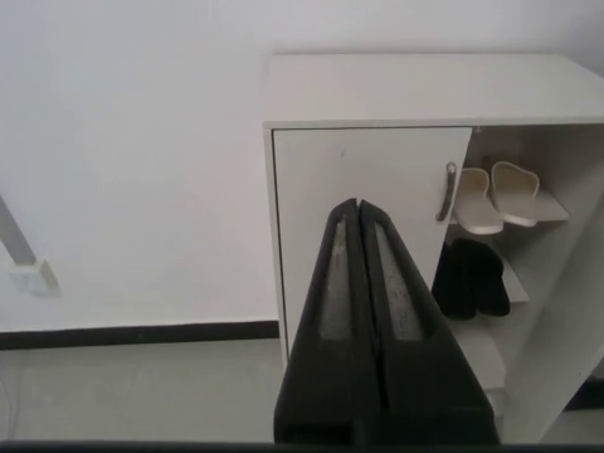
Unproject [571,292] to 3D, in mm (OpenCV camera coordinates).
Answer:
(449, 110, 655)

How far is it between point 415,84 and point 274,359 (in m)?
0.77

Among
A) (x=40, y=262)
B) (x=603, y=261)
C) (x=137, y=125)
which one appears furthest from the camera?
(x=40, y=262)

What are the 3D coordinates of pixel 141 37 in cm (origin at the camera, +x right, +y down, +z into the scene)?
(-24.7, -29.3, 65.0)

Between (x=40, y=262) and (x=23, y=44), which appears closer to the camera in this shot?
(x=23, y=44)

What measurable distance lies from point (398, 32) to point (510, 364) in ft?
2.34

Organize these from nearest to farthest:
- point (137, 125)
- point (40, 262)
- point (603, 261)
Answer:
point (603, 261), point (137, 125), point (40, 262)

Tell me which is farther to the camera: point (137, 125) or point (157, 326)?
point (157, 326)

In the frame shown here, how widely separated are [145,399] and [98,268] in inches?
13.09

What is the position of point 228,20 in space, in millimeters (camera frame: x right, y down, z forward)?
(-112, -316, 640)

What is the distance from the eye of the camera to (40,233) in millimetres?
866

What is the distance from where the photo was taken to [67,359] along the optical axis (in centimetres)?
106.1

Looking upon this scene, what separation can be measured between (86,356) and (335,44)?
953 mm

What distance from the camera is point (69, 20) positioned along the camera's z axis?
635 mm

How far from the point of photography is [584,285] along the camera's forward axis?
62.4 centimetres

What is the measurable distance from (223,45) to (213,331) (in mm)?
696

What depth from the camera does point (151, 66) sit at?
67.5 cm

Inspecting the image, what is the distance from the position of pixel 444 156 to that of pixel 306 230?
0.20 m

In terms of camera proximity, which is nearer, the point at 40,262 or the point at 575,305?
the point at 575,305

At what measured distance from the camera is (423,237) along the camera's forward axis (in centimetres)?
57.0

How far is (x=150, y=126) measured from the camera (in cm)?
73.6

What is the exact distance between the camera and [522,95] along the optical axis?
515 mm

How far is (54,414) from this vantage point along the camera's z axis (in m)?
0.97
